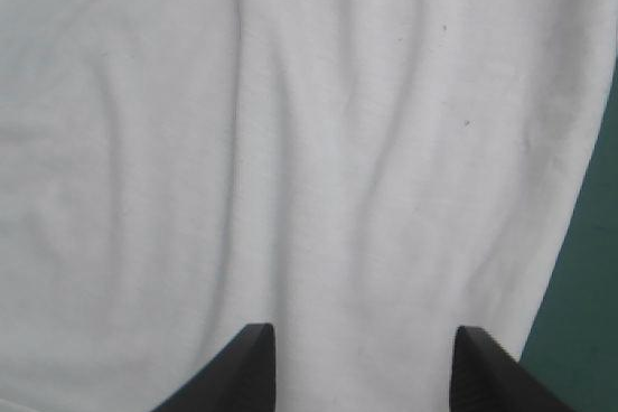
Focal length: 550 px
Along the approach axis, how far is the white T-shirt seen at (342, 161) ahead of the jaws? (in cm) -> 15.5 cm
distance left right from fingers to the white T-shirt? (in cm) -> Left 0.9 cm
